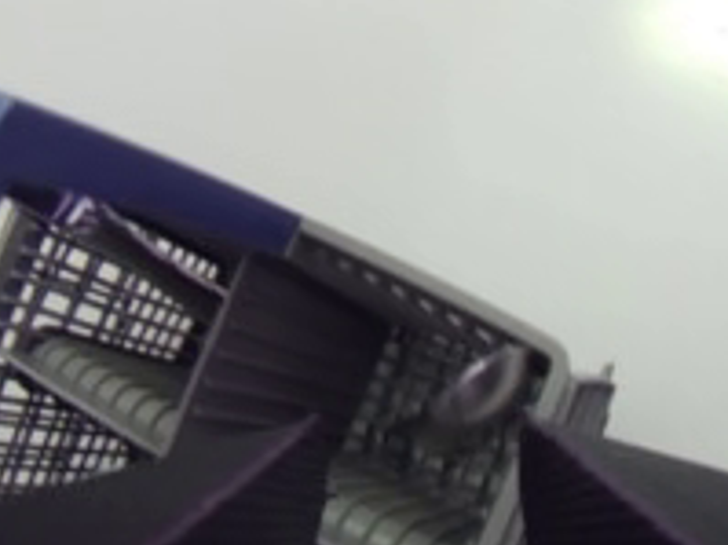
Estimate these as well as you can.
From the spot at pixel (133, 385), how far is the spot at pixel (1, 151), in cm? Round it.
Roughly 13cm in a straight line.
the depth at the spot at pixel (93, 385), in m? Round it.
Somewhere near 0.22m.
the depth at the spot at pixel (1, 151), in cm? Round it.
The spot at pixel (1, 151) sits about 10cm away.
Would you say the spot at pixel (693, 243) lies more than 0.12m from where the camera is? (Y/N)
Y
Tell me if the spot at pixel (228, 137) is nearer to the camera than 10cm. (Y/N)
N
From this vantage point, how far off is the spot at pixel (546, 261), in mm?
Somewhere near 282mm.
